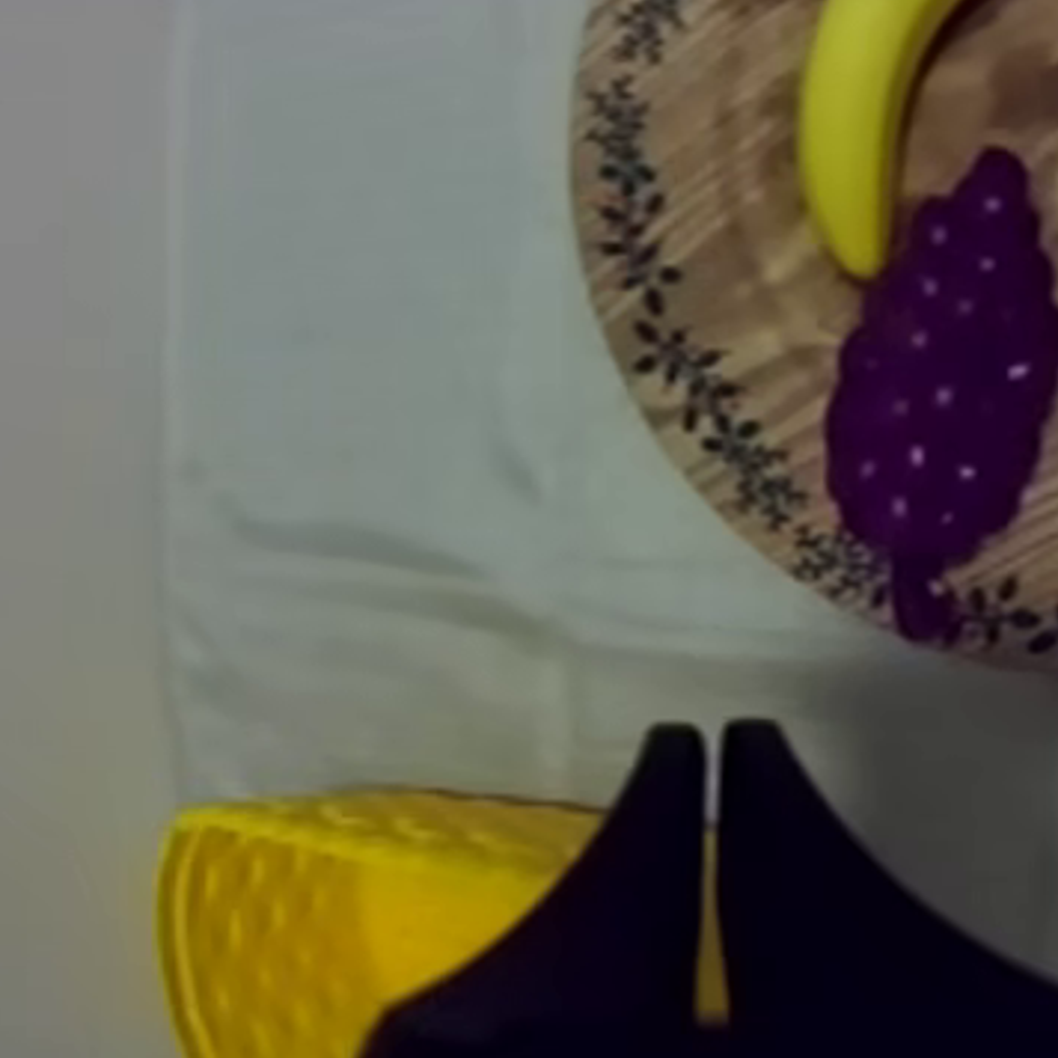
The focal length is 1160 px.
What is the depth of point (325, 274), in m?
0.448
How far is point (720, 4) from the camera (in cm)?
35.5
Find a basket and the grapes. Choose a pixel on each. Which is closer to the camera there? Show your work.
Basket: pixel (322, 907), depth ≈ 46.0 cm
Grapes: pixel (946, 390), depth ≈ 29.2 cm
Depths: 29.2 < 46.0
Closer: grapes
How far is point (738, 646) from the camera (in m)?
0.395
